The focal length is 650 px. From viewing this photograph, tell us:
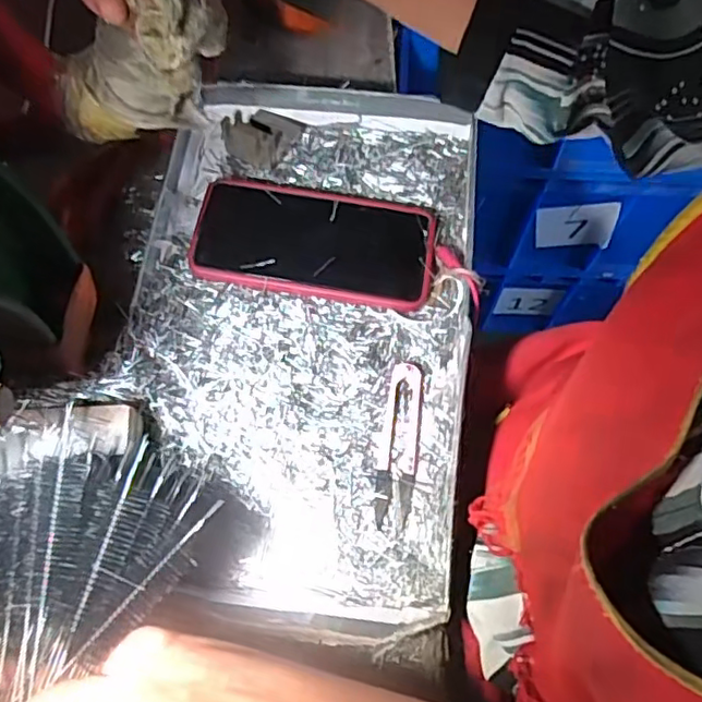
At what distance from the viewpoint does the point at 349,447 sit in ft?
1.32

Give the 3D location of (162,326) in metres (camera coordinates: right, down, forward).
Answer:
(-0.118, -0.015, 0.408)

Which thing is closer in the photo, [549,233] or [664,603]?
[664,603]

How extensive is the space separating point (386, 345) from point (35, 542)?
0.775ft

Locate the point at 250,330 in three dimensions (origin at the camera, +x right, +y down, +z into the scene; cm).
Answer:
(-6.5, -1.3, 41.8)

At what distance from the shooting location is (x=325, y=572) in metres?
0.38

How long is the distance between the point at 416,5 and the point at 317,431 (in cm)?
24.1

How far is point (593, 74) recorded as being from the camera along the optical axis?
0.32 m

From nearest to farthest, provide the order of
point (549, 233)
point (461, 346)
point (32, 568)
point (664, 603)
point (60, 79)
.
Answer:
1. point (664, 603)
2. point (32, 568)
3. point (60, 79)
4. point (461, 346)
5. point (549, 233)

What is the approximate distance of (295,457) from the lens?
1.312ft

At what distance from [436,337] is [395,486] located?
104 millimetres

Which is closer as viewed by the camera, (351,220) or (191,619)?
(191,619)

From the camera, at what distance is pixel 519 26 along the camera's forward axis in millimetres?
294

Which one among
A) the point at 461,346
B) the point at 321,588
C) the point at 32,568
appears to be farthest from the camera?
the point at 461,346

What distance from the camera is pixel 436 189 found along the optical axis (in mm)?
473

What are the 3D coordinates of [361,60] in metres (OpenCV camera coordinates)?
(0.008, -0.238, 0.529)

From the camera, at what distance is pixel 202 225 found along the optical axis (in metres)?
0.43

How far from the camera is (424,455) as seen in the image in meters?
0.40

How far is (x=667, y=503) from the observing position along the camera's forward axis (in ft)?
0.79

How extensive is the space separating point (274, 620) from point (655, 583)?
0.21 metres

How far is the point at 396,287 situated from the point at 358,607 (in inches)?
7.88

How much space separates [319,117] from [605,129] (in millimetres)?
213

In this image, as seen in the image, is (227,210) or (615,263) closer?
(227,210)
